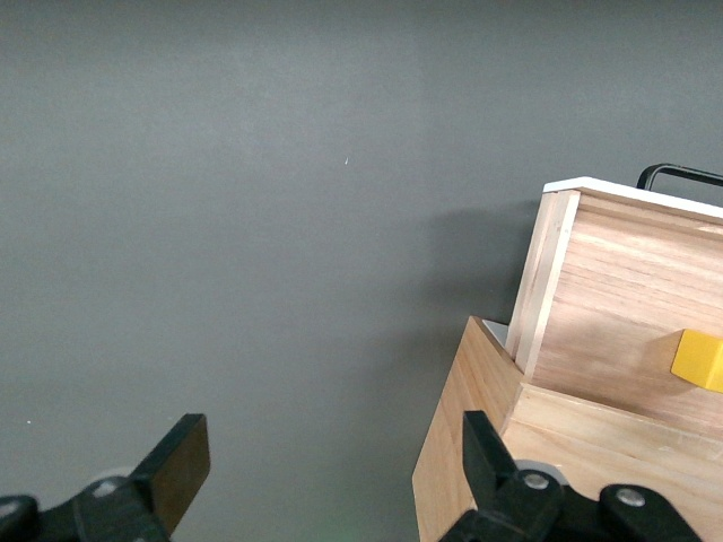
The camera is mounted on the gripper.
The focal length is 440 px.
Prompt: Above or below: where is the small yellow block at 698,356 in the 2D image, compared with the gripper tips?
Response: In the 2D image, the small yellow block at 698,356 is above the gripper tips.

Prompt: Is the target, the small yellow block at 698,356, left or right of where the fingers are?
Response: My answer: right.

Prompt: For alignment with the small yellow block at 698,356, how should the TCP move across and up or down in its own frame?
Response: Shift 334 mm to the right and 38 mm down.

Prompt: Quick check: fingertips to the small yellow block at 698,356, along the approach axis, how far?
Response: 256 mm or so.

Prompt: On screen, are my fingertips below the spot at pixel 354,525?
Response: No.

